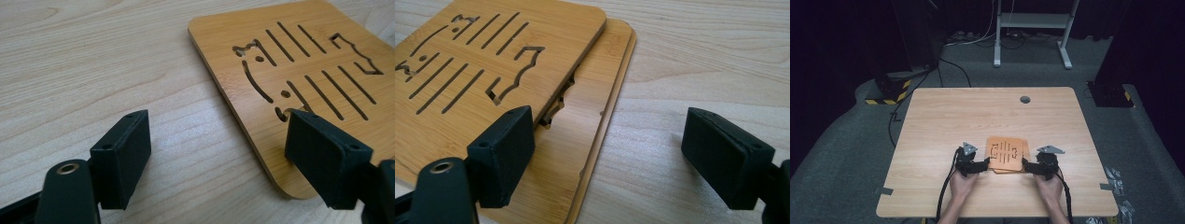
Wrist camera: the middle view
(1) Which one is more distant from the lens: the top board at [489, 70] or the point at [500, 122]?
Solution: The top board at [489, 70] is the farther one.
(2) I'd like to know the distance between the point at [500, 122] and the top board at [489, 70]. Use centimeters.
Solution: Estimated: 7.2 cm.
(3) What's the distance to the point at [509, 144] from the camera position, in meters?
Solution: It's roughly 0.068 m from the lens.
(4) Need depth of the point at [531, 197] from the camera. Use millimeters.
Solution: The camera is 91 mm from the point at [531, 197].
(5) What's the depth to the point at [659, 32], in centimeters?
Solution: I'd estimate 14.5 cm.
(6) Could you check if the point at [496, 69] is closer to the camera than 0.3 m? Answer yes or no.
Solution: yes
